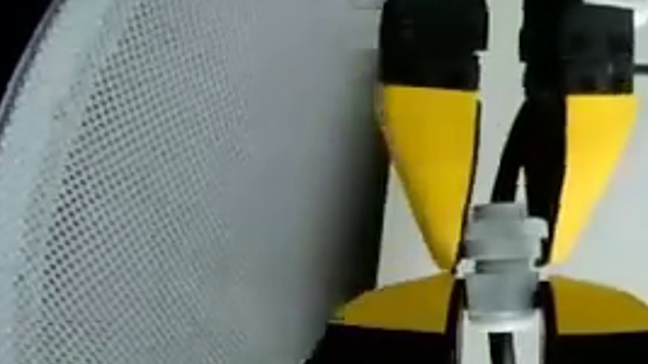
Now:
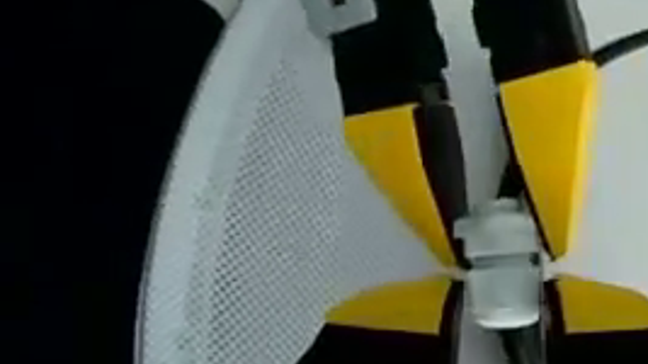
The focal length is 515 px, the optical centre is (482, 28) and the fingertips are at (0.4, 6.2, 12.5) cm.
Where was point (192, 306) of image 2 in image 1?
[30, 236]
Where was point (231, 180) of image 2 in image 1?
[88, 94]
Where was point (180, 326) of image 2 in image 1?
[16, 258]
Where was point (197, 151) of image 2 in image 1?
[65, 49]
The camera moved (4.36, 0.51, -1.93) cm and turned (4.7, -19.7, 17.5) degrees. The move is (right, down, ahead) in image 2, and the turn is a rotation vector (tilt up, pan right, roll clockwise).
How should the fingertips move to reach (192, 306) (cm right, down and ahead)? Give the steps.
Same point in image 1: (30, 236)
Lens distortion: too large to triangulate
Depth by eye ≈ 18.2 cm
Right of the camera ≈ -13.2 cm
Down from the camera ≈ 12.7 cm
From the fingertips = (right, down, depth) − fingertips = (-13.2, 12.7, 18.2) − (0.4, 6.2, 12.5) = (-13.6, 6.5, 5.7) cm
Between the fingers? no
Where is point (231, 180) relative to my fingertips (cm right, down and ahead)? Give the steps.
Same point in image 1: (88, 94)
Lens distortion: too large to triangulate
Depth by eye ≈ 22.7 cm
Right of the camera ≈ -12.5 cm
Down from the camera ≈ 7.6 cm
From the fingertips = (right, down, depth) − fingertips = (-12.5, 7.6, 22.7) − (0.4, 6.2, 12.5) = (-12.9, 1.4, 10.2) cm
Between the fingers? no
